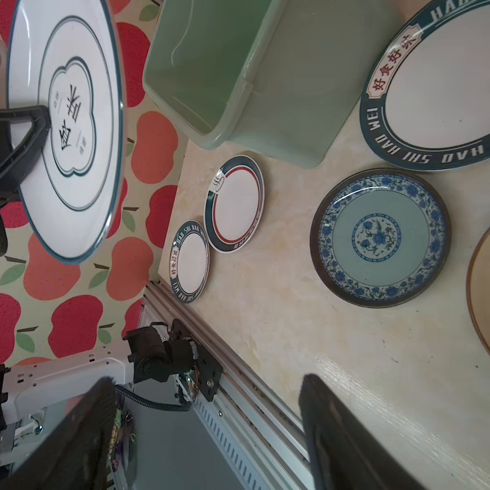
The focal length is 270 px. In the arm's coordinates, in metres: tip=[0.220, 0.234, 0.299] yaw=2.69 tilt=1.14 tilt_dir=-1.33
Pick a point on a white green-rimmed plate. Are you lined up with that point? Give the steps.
White green-rimmed plate: pixel (65, 127)
Spot straight below the gripper: (453, 346)
Error right in the image ≈ -0.108 m
Error up in the image ≈ 0.149 m
Image right, in the arm's axes = (cos(yaw), sin(yaw)) = (cos(2.69), sin(2.69)) = (-0.900, 0.436)
Image up, in the arm's axes = (-sin(yaw), cos(yaw)) = (-0.436, -0.900)
Move = error right × image right + error up × image up = -0.108 × (-0.900, 0.436) + 0.149 × (-0.436, -0.900) = (0.032, -0.181) m
Goal = tip + move = (0.220, 0.234) + (0.032, -0.181) = (0.252, 0.053) m
Length of the move = √(0.032² + (-0.181)²) = 0.184 m
Lined up (within 0.02 m)? 0.184 ≥ 0.02, so no
